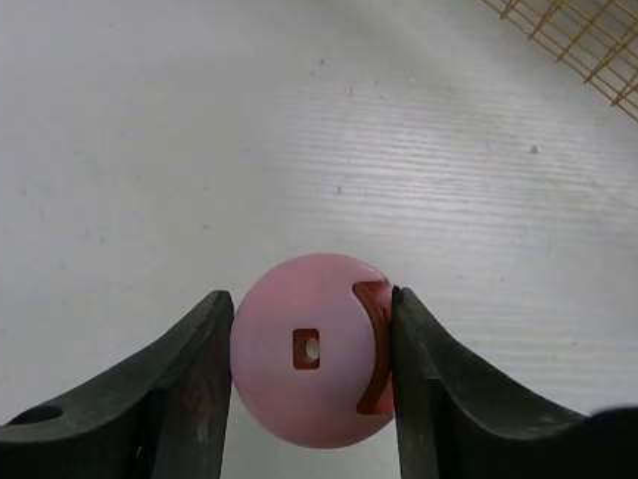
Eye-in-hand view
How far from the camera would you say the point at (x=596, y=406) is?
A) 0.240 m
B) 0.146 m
A)
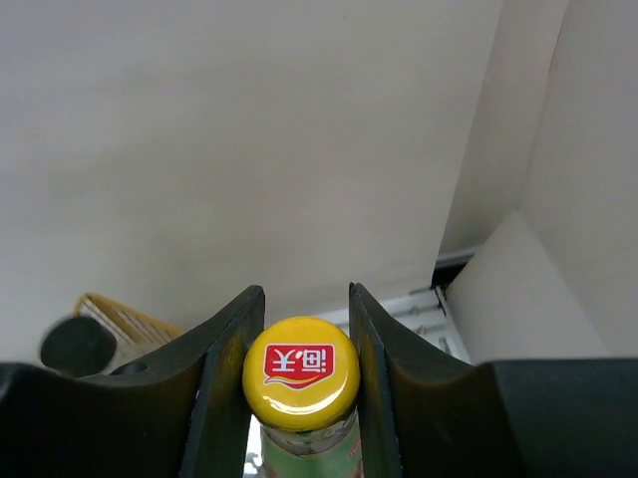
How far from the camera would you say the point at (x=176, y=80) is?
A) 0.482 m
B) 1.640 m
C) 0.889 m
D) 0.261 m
D)
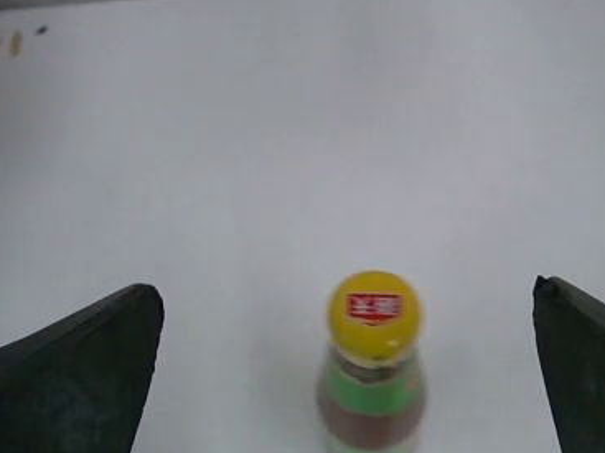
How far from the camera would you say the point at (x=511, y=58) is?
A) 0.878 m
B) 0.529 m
B)
